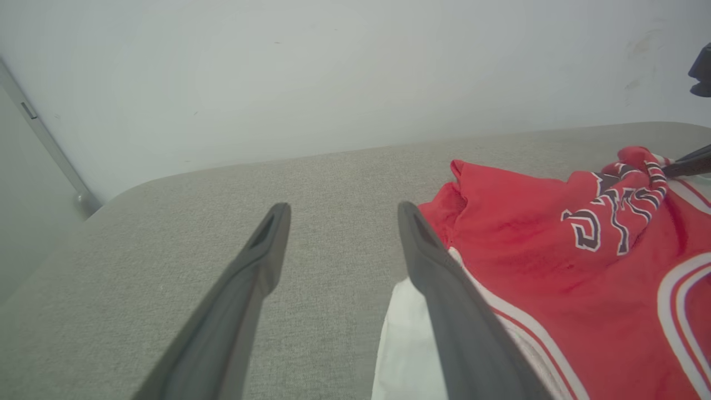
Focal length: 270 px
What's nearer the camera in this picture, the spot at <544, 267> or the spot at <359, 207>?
the spot at <544, 267>

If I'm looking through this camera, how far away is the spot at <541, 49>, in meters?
0.583m

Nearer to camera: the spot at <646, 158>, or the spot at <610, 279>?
the spot at <610, 279>

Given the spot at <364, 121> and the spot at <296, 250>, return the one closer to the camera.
the spot at <296, 250>

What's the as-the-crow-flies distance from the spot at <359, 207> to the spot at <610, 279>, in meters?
0.222m

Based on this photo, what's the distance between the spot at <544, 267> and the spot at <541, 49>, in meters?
0.589m

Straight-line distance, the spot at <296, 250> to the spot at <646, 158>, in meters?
0.362m

